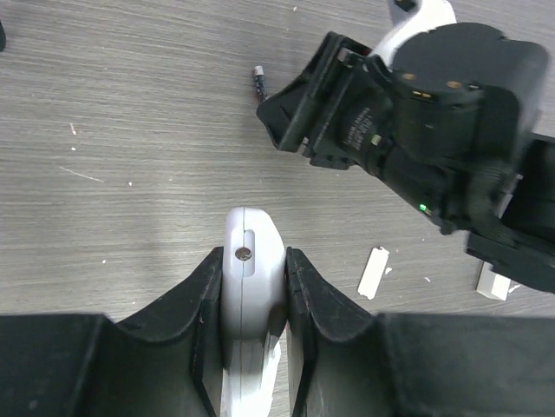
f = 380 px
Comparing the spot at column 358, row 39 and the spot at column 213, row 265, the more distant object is the spot at column 358, row 39.
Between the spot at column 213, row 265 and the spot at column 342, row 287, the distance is 330 mm.
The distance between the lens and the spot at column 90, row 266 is 318 mm.
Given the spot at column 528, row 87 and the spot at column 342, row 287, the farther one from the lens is the spot at column 342, row 287.
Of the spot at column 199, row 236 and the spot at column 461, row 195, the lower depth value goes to the spot at column 461, row 195.
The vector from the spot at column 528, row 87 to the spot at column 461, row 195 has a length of 75 mm.
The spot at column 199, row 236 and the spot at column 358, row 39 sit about 305 mm from each other.
